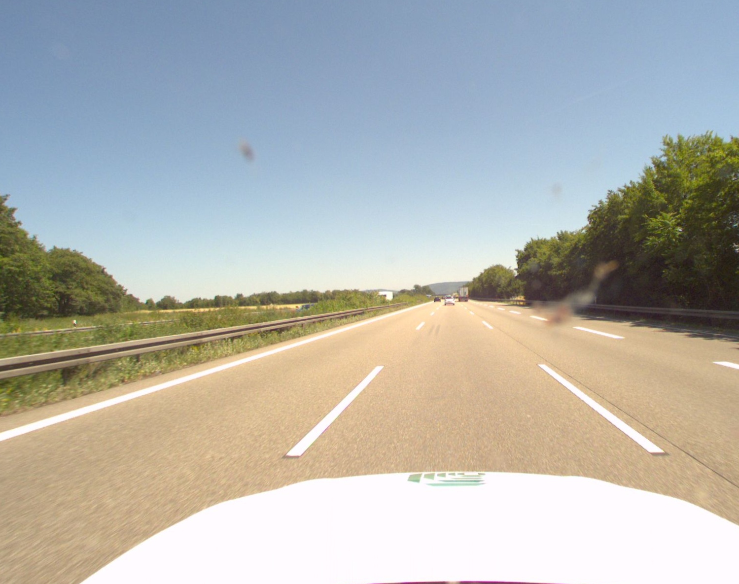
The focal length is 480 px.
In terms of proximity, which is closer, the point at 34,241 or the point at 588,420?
the point at 588,420

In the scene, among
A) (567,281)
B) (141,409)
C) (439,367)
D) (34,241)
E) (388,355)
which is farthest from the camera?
(34,241)

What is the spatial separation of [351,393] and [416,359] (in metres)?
4.19

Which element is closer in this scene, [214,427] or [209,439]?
[209,439]

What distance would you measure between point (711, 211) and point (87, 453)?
894 inches

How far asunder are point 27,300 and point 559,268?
3066 inches

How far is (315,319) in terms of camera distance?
24.4 metres

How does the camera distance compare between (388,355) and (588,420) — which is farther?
(388,355)

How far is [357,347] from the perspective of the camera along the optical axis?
14.9 metres

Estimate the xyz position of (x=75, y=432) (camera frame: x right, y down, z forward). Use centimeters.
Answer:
(-334, 162, 619)

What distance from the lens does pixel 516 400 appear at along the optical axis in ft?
21.7

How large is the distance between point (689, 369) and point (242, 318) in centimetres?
1366

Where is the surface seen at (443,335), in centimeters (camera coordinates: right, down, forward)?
(301, 168, 1836)

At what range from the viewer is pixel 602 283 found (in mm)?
38435

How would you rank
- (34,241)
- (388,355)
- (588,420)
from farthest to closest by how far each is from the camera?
(34,241), (388,355), (588,420)

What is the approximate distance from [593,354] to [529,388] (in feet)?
16.4

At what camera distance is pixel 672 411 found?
558 cm

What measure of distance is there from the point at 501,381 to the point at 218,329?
1008cm

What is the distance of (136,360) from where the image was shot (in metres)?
11.4

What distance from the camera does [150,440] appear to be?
18.3ft

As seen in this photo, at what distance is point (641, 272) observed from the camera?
28180 millimetres

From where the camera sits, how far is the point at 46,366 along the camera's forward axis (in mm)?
8793

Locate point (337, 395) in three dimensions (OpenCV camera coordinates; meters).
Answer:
(-0.43, 1.63, 7.72)
